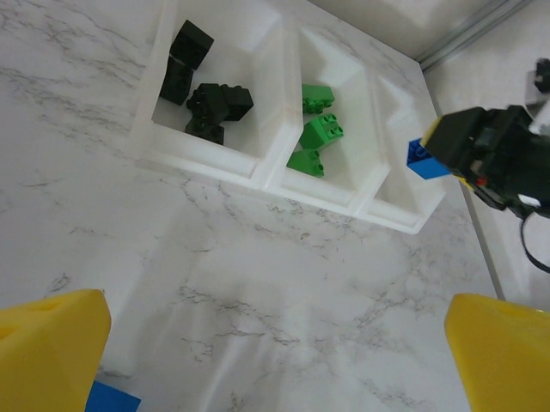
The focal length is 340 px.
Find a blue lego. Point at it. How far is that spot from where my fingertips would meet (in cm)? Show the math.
Where the fingertips would meet: pixel (277, 309), depth ≈ 9.5 cm
Blue lego: pixel (421, 162), depth ≈ 36.2 cm
Ahead = object depth - fingertip depth = 36.2 - 9.5 = 26.7 cm
Right of the fingertips ≈ 15.9 cm
Down from the fingertips ≈ -7.5 cm
Distance = √(ahead² + right² + down²) = √(26.7² + 15.9² + (-7.5)²) = 32.0 cm
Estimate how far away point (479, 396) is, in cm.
8.4
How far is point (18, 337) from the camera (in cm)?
6.5
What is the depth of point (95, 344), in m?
0.088
